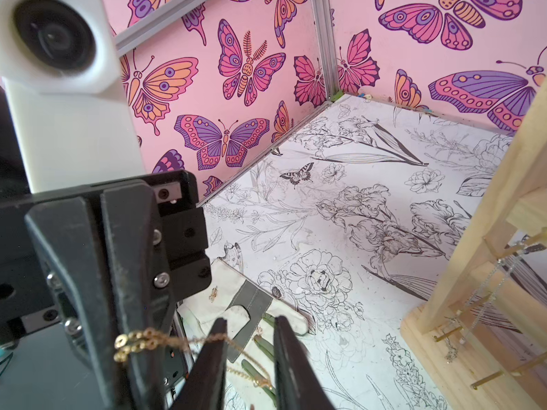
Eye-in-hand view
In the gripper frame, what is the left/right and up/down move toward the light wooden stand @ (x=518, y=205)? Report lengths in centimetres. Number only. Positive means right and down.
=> [15.8, -2.2]
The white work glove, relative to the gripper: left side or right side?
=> left
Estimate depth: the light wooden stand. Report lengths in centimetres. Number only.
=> 13.8
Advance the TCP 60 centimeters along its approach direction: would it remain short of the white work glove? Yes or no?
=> no
